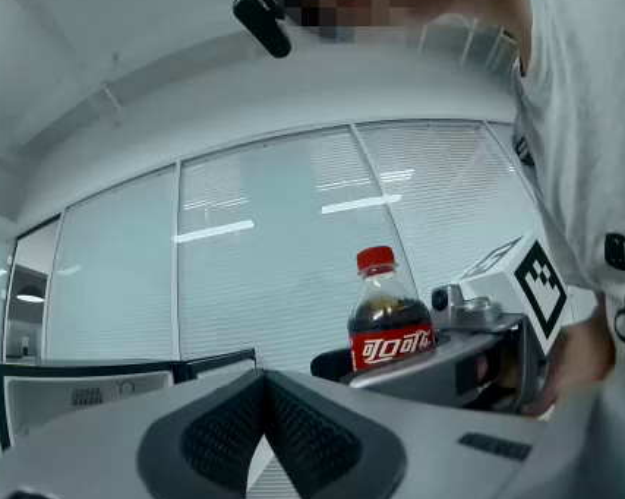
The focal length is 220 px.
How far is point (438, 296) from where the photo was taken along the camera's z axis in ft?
0.605

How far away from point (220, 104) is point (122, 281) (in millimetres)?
1376

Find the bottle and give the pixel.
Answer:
(388,329)

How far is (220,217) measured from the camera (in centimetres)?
106.7

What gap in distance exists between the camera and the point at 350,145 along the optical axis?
1.246 meters

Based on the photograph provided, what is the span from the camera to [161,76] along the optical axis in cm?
138.9

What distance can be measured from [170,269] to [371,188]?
1.108m

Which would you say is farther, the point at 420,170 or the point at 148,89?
the point at 148,89

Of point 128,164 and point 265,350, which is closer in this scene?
point 265,350

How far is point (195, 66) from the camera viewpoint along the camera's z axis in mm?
1459

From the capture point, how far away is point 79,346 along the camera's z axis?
76.0 centimetres

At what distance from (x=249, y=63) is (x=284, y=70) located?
37.4cm

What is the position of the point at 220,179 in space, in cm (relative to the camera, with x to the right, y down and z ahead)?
(-50.7, -40.9, 115.4)

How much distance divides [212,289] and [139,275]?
453 millimetres

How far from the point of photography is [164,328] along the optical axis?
0.844 metres

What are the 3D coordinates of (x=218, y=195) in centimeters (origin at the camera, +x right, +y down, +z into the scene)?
(-49.8, -30.4, 111.6)

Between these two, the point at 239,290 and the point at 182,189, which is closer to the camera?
the point at 239,290

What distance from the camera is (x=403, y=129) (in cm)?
130.9
